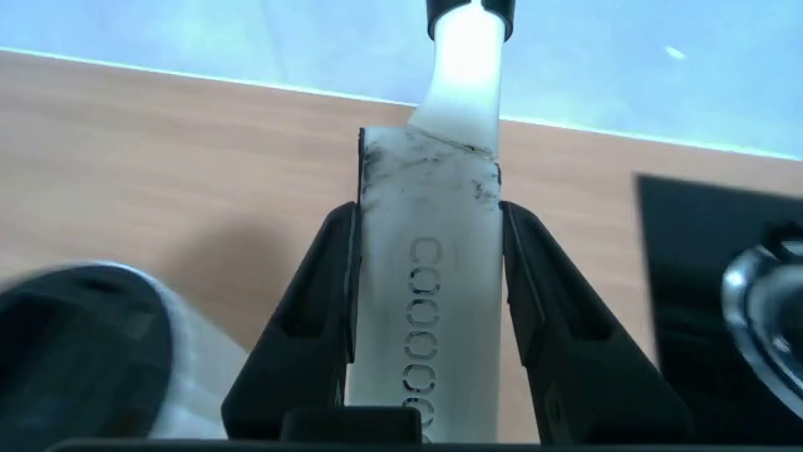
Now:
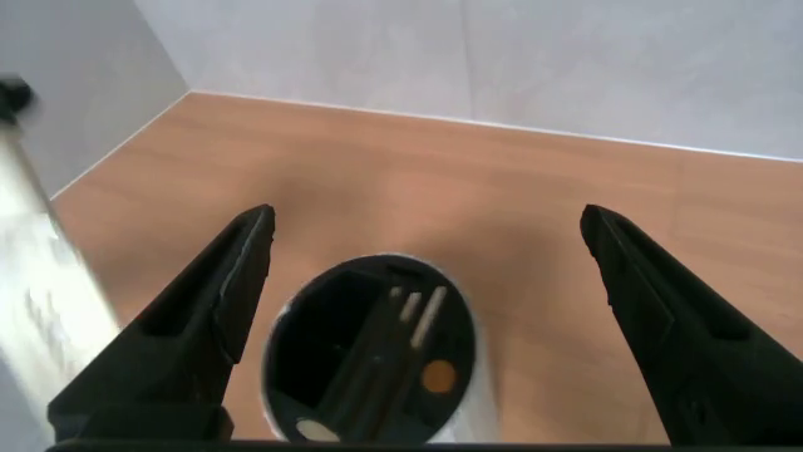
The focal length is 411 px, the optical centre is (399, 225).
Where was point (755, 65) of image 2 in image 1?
[534, 44]
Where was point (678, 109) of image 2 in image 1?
hidden
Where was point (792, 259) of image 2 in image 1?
[568, 229]
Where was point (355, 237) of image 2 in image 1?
[137, 238]
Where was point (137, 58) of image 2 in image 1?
out of view
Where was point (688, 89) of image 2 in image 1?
hidden
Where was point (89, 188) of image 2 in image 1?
out of view
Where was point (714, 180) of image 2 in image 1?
[511, 155]
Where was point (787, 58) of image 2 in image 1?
[557, 38]
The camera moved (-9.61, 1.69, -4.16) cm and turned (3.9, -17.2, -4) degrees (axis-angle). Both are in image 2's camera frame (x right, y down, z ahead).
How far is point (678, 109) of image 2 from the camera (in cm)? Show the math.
Match in image 1: hidden, so can't triangulate
Estimated depth ≈ 51.6 cm
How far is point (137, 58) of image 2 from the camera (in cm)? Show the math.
Match in image 1: out of view, so can't triangulate
Estimated depth ≈ 92.4 cm
